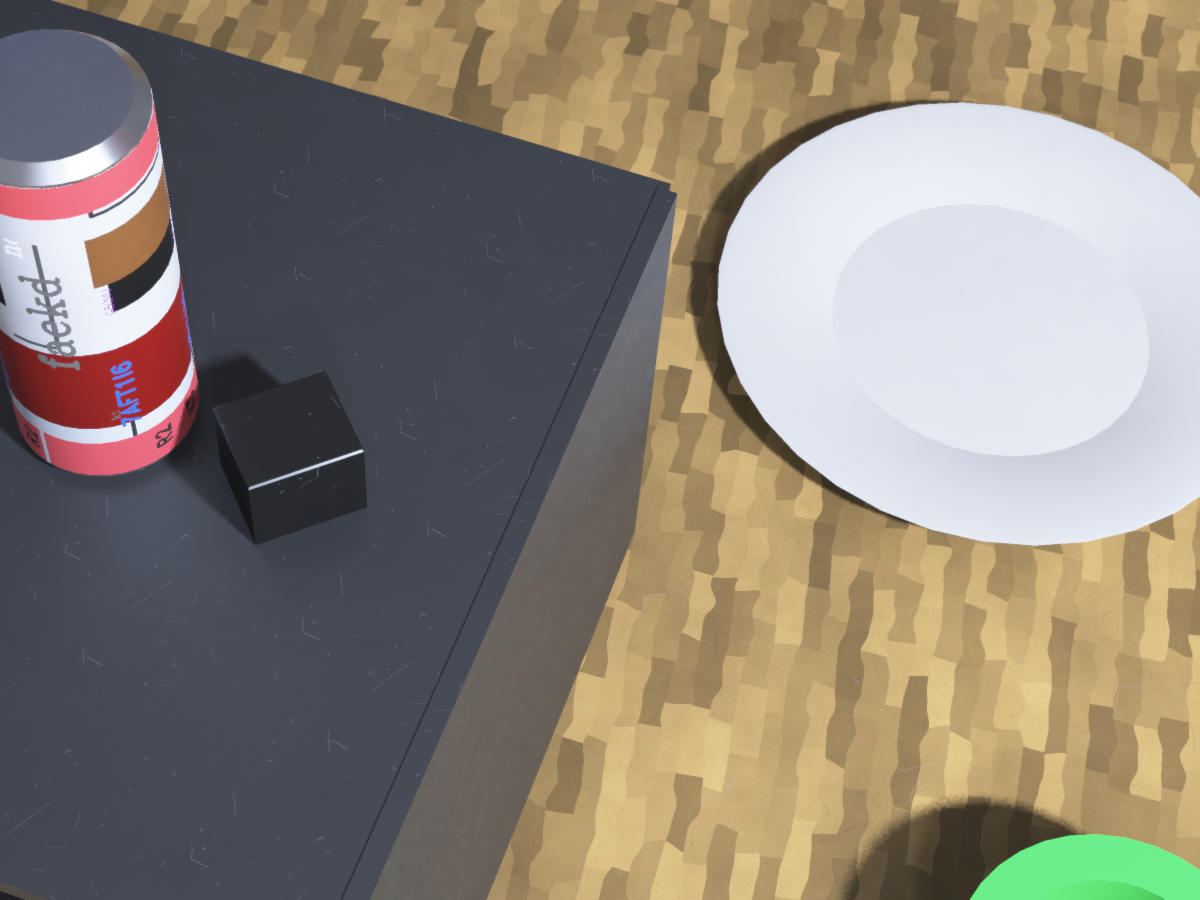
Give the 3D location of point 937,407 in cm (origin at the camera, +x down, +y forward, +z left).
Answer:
(-1.8, 92.6, -14.0)

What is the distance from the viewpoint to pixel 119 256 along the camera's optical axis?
1.868 feet

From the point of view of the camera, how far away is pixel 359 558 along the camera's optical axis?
0.636m

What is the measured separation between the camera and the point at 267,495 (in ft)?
2.028

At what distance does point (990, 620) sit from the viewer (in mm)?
873

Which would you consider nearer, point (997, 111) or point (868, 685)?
point (868, 685)

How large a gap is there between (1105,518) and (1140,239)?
15.5cm

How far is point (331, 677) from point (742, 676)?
10.74 inches

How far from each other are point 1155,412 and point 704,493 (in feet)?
0.635

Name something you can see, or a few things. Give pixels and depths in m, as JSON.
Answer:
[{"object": "can", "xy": [89, 259], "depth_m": 0.564}, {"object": "plate", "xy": [975, 321], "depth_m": 0.953}]

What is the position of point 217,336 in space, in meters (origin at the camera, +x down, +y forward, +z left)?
(-0.035, 0.678, 0.116)

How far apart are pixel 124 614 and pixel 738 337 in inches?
14.65

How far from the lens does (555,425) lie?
0.665 metres

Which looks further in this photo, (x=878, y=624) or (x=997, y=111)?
(x=997, y=111)

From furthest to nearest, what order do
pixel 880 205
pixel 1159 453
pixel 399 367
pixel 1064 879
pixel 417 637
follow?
pixel 880 205, pixel 1159 453, pixel 1064 879, pixel 399 367, pixel 417 637

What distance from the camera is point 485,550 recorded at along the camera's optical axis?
63.9cm

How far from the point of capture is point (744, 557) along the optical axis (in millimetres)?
883

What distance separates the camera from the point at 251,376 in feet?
2.197
